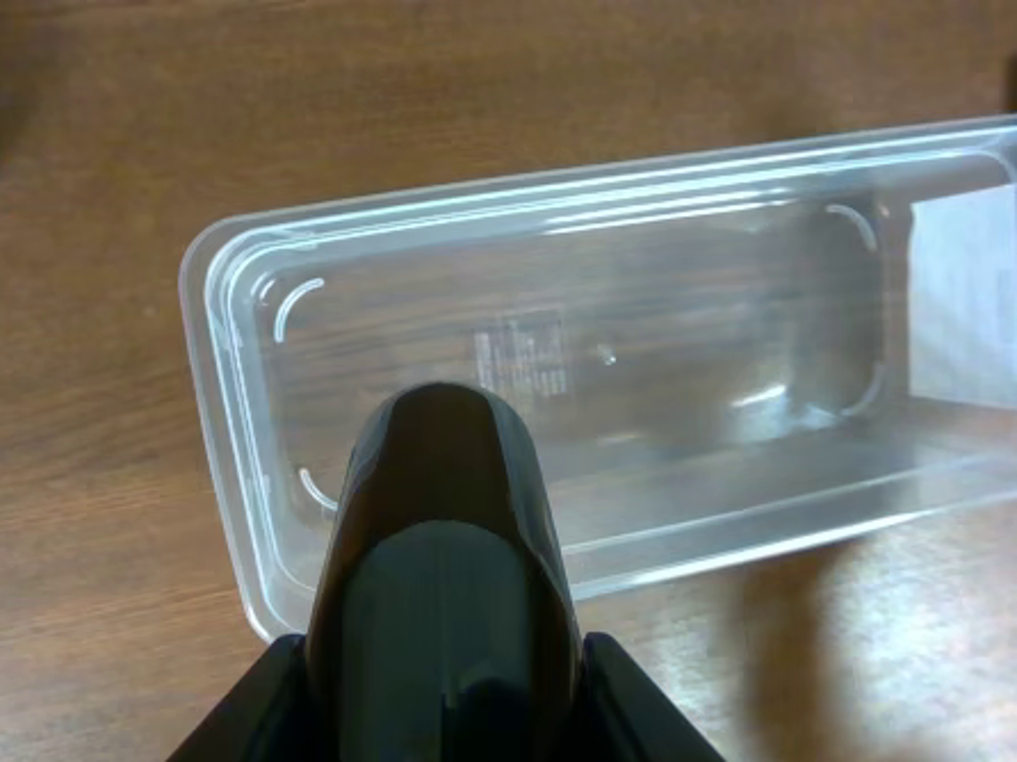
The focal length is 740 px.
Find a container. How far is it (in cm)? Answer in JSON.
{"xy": [742, 318], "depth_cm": 34.5}
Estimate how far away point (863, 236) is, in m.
0.350
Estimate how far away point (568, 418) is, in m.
0.336
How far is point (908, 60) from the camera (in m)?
0.345
